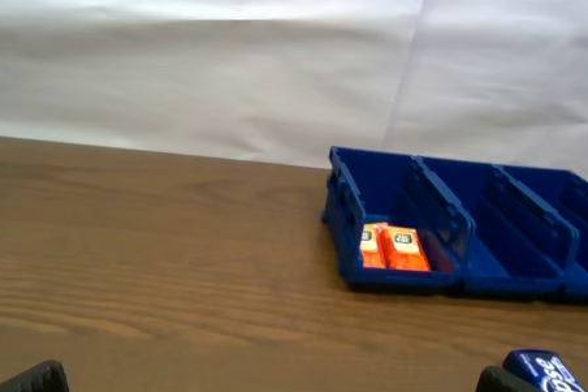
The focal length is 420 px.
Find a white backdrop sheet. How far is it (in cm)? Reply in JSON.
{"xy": [524, 82], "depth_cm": 56.0}
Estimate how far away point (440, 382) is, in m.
0.31
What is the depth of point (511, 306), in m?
0.40
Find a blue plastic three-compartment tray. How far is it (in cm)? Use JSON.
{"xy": [524, 232], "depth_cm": 42.5}
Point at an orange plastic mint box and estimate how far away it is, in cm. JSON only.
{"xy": [400, 242], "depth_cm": 40.8}
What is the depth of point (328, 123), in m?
0.58
